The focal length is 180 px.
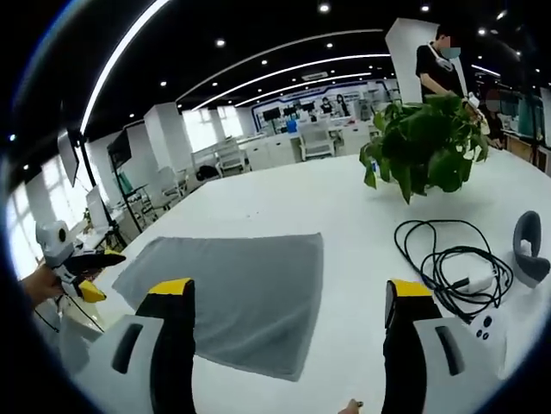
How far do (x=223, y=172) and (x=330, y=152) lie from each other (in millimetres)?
1766

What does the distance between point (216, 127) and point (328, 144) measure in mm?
5024

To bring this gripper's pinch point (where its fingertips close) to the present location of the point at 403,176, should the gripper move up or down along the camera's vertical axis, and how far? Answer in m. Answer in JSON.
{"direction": "up", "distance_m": 0.113}

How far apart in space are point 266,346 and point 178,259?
413 millimetres

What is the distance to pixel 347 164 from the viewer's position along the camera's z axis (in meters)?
0.883

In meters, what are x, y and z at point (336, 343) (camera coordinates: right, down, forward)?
(0.074, 0.206, 0.200)

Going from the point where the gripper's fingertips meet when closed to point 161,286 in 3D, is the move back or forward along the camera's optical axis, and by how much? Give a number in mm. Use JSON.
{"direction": "back", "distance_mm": 48}

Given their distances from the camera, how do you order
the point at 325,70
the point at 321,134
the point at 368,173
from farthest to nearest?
the point at 325,70, the point at 321,134, the point at 368,173

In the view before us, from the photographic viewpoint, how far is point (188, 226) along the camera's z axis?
0.696m

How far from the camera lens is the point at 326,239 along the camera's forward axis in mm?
425

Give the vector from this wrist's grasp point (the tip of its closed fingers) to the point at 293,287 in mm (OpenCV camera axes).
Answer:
(4, 107, 195)

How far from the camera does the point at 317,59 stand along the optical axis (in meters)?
3.855

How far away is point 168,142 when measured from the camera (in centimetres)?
379.9

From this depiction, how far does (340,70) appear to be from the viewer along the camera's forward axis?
16.713 ft

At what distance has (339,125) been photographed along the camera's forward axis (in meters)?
2.481

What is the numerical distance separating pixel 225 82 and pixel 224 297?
580.2 centimetres

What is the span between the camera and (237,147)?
117.24 inches

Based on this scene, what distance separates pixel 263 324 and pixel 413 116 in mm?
504

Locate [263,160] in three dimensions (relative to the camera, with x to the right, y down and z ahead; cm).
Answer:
(-35.0, -67.9, 296.4)

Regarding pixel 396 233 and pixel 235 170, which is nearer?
pixel 396 233

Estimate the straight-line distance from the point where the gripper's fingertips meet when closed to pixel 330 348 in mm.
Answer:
178

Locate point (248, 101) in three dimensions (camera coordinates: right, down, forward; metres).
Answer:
(-1.354, -3.710, 5.947)

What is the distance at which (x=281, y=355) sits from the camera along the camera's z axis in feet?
0.659

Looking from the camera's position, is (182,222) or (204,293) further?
(182,222)

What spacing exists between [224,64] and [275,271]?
4.646m

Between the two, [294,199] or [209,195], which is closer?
[294,199]

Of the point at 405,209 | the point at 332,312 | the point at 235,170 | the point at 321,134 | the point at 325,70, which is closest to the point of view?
the point at 332,312
